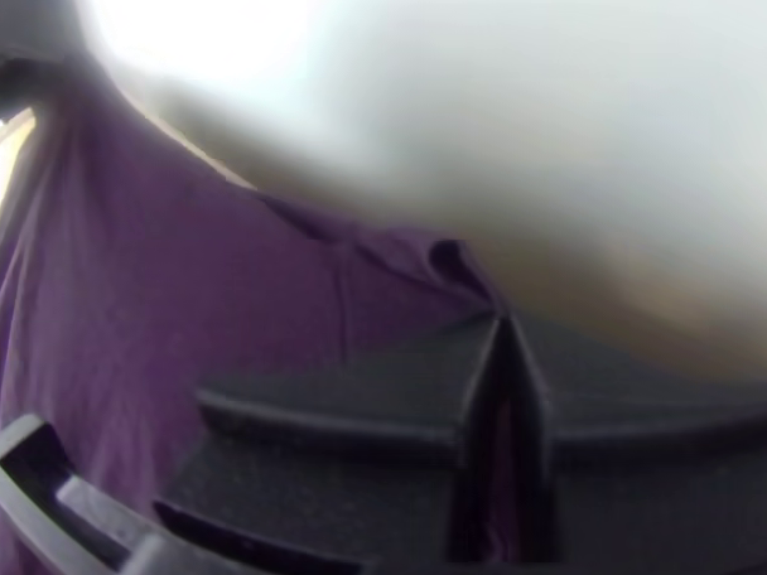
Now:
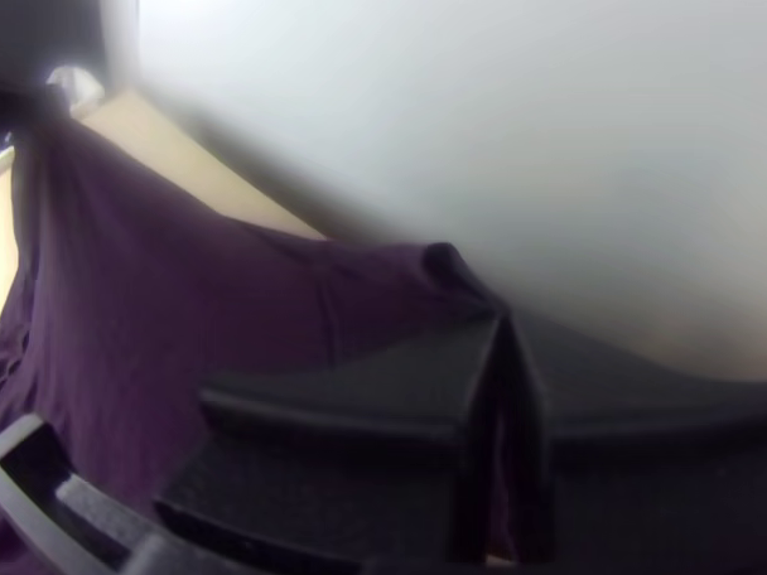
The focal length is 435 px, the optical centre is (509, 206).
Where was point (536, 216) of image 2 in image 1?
[580, 171]
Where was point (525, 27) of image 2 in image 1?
out of view
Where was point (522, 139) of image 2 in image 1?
[559, 64]
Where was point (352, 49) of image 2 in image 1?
out of view
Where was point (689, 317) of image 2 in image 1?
out of view
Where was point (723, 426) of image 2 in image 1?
on the gripper
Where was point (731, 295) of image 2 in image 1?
out of view
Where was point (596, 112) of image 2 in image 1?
[665, 21]
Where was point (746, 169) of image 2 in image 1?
out of view
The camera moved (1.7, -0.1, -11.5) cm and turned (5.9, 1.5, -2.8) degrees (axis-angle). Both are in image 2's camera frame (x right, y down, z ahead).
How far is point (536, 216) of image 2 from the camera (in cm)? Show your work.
In image 1: (580, 171)
Lens distortion: small
With the camera's turn undone = (580, 171) rotated by (-5.9, -1.5, 2.8) degrees = (569, 219)
Parallax in x = 569 - 536 = 33 px
Pixels from centre = 569 - 509 = 60 px
Depth = (focal length * move right - pixels from centre * move ahead) / parallax = (435 * 1.7 - 60 * (-11.5)) / 33 = (739.5 - (-690)) / 33 = 1429.5 / 33 = 43.3 cm
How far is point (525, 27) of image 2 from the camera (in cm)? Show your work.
In image 1: out of view, so can't triangulate
Depth ~ 33.7 cm
